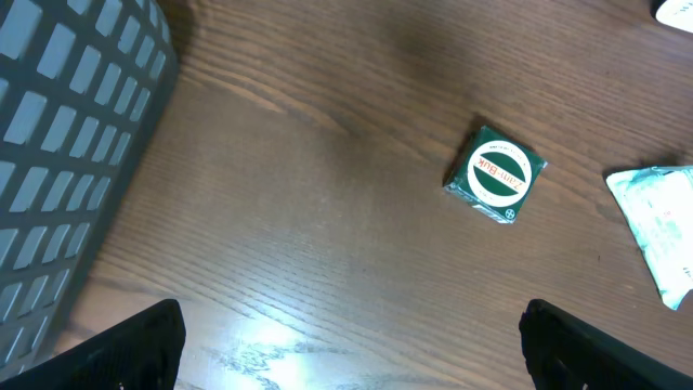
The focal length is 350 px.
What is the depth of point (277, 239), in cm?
31.4
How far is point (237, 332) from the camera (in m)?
0.31
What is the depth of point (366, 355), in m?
0.31
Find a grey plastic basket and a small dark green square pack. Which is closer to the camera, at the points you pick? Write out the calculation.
Grey plastic basket: at (90, 66), depth ≈ 19.9 cm
Small dark green square pack: at (492, 179), depth ≈ 29.8 cm
Comparison: 19.9 < 29.8
Answer: grey plastic basket
